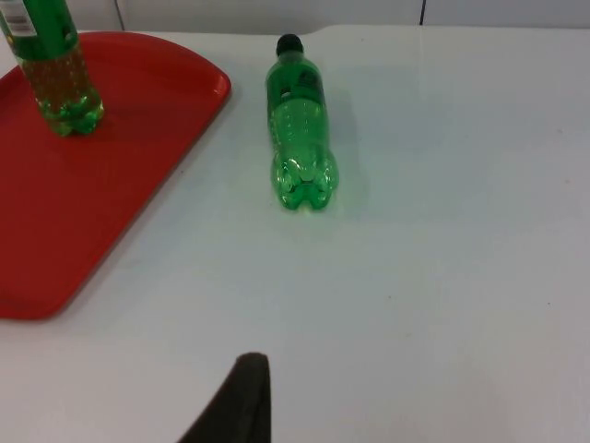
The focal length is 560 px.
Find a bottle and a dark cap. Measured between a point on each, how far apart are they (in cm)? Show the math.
Bottle: at (304, 174), depth ≈ 47.8 cm
Dark cap: at (289, 41), depth ≈ 62.3 cm
Offset in the image plane ≈ 16.3 cm
Depth offset = 62.3 - 47.8 = 14.5 cm
Straight-line distance = sqrt(offset in the image plane^2 + depth offset^2) = sqrt(16.3^2 + 14.5^2) = 21.8 cm
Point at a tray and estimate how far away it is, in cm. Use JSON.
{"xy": [72, 191], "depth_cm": 54.1}
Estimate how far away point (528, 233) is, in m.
0.485
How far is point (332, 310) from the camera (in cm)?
44.3
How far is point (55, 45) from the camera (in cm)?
51.8
